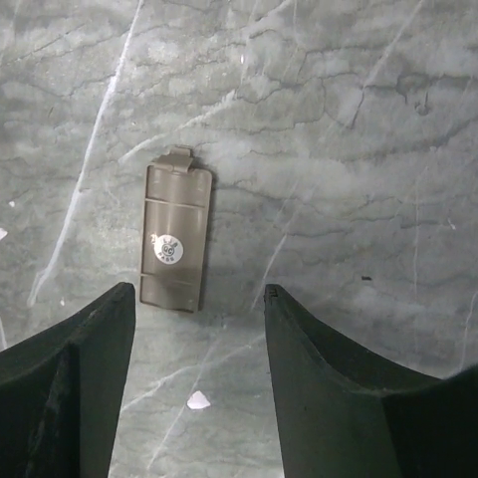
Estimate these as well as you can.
- What's the distance from my viewpoint to the battery cover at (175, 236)?
- 156 mm
- how far sideways is the battery cover from the tool tip
- 8 mm to the left
